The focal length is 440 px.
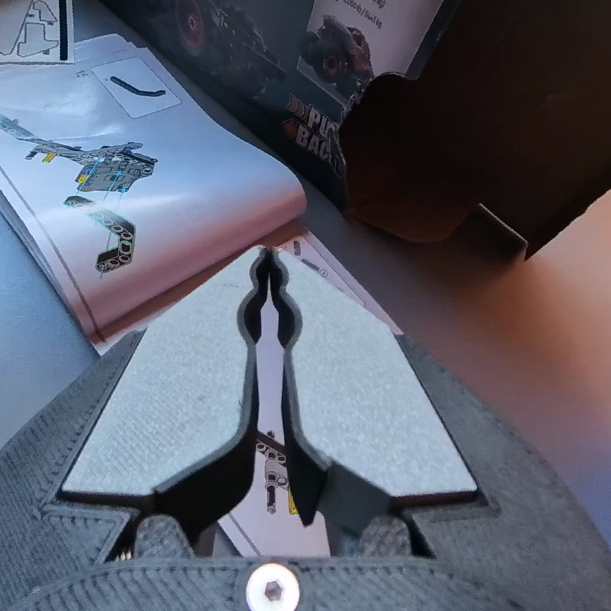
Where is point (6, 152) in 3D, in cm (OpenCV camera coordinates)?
(-15.2, -7.8, 20.7)

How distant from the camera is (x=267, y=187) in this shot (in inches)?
8.75

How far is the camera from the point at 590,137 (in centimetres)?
23.1

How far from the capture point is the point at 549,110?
0.769 feet

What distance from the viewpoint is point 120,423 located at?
0.073 m

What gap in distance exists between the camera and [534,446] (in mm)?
226

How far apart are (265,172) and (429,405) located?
175 millimetres

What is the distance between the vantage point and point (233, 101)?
10.54 inches

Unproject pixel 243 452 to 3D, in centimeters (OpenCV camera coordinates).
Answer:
(-1.1, 2.4, 7.2)

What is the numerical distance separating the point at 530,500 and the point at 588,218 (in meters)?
0.315

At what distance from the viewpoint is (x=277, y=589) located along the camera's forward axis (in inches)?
2.08

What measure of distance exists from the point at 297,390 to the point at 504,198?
250mm

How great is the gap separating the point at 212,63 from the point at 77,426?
254mm

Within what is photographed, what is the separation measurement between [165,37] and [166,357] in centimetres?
27.3

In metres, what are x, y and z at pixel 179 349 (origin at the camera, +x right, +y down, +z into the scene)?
(-0.027, 0.009, 0.089)

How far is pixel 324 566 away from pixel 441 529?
0.019m

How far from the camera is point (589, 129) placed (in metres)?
0.229

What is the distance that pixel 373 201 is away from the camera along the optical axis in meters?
0.268
